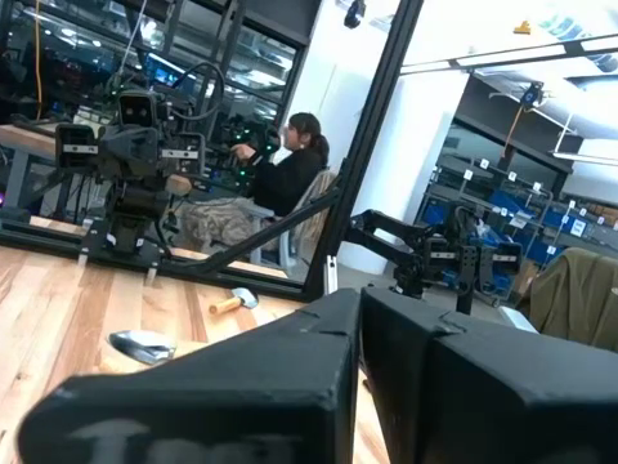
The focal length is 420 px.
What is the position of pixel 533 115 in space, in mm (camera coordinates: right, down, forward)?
(2608, -1352, 4744)

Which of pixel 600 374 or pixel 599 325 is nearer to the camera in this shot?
pixel 600 374

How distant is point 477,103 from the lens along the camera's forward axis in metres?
4.735

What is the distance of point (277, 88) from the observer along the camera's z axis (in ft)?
14.358

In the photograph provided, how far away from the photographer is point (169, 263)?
0.727 metres

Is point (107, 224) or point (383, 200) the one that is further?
point (383, 200)

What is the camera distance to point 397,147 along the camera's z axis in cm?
434.3

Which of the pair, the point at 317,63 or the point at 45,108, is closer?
the point at 45,108

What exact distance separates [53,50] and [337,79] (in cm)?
252.5

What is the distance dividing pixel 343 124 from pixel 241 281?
12.566ft

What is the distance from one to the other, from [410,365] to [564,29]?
336.9 centimetres

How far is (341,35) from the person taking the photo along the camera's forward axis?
4243 mm

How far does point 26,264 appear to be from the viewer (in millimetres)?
601

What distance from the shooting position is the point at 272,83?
4.370m

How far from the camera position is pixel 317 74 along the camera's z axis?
14.138 feet

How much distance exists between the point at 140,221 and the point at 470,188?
462.5 centimetres

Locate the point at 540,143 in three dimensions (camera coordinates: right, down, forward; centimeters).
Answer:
(270.2, -103.1, 477.3)
